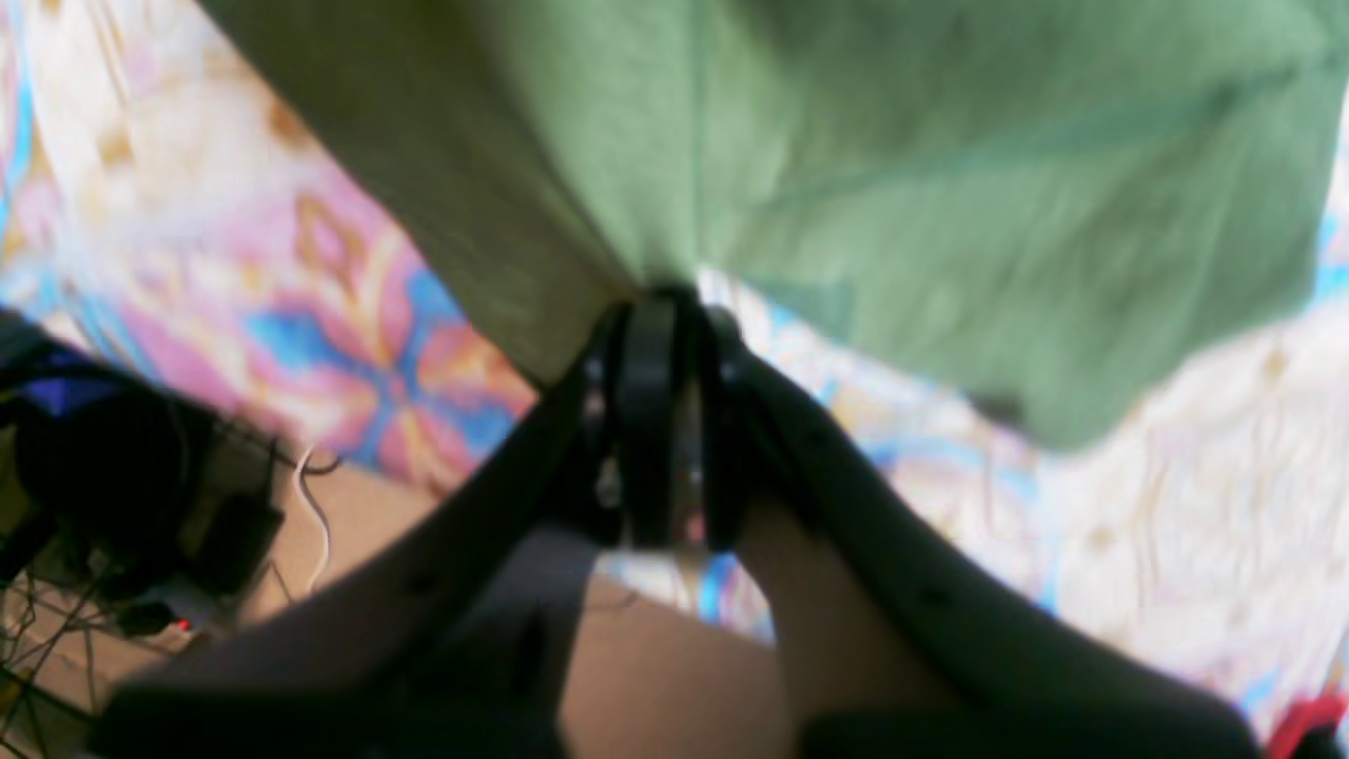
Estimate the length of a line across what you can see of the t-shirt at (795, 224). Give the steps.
Actual size ≈ 17.1 cm
Edge pixels: (402, 224), (1317, 224)
Apparent size = 1317 - 402 = 915 px
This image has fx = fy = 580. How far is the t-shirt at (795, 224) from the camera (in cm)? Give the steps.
Depth = focal length × actual size / apparent size = 580 × 17.1 / 915 = 10.8 cm
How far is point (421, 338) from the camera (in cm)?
11.1
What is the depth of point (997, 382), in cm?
11.9
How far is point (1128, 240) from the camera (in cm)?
10.8
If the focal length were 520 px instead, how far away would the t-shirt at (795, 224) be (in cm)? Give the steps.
Depth = focal length × actual size / apparent size = 520 × 17.1 / 915 = 9.7 cm
